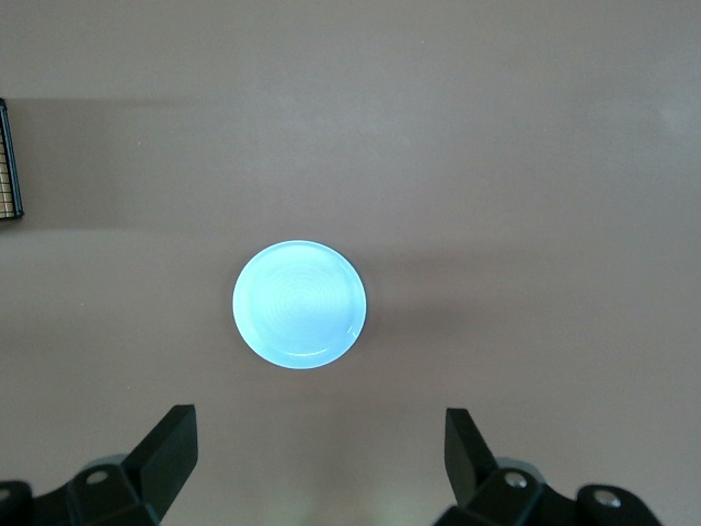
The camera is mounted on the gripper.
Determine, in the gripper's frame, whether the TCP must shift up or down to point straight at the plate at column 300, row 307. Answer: down
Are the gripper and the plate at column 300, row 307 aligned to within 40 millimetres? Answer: No.
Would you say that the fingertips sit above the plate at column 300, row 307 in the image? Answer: No.
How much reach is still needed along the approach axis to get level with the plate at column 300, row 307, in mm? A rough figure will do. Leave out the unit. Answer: 439
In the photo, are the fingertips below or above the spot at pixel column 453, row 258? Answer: Below.
